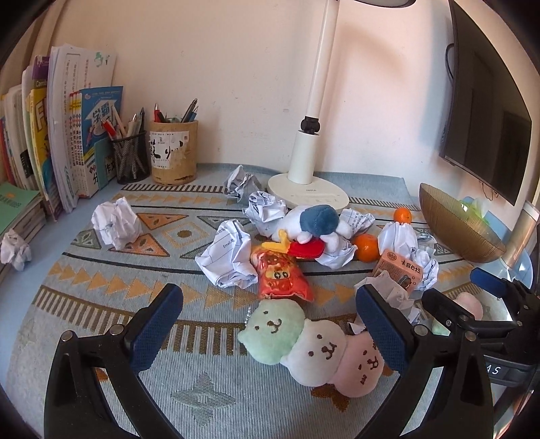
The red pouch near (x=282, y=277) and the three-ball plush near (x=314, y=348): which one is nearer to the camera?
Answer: the three-ball plush
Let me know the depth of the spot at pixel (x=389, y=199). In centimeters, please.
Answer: 46.0 centimeters
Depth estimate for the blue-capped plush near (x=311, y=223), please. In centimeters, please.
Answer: 19.4 centimeters
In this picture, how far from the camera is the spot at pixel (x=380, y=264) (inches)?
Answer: 8.0 inches
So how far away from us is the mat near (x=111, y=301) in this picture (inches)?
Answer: 5.8 inches
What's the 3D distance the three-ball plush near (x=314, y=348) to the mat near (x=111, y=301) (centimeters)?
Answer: 18.3 centimeters
